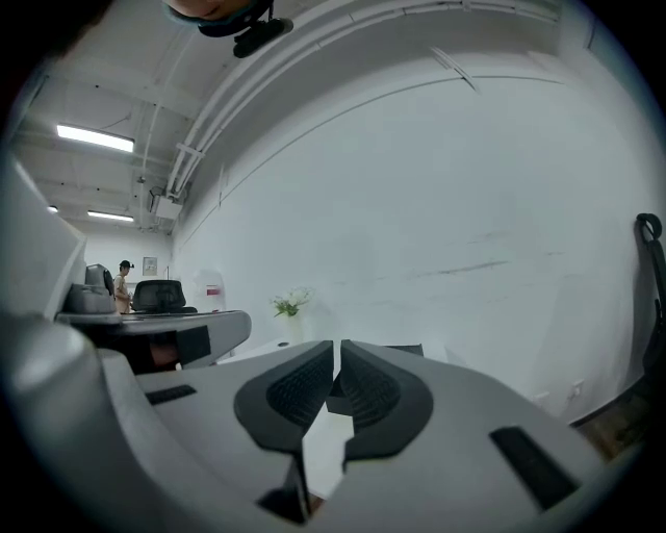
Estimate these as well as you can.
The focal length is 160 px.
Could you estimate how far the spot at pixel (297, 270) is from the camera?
0.832m
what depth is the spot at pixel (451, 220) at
0.493m
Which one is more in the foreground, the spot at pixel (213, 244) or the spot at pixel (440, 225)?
the spot at pixel (440, 225)
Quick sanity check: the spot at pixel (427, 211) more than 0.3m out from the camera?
yes
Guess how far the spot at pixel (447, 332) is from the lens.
0.485m
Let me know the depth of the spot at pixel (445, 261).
0.502m
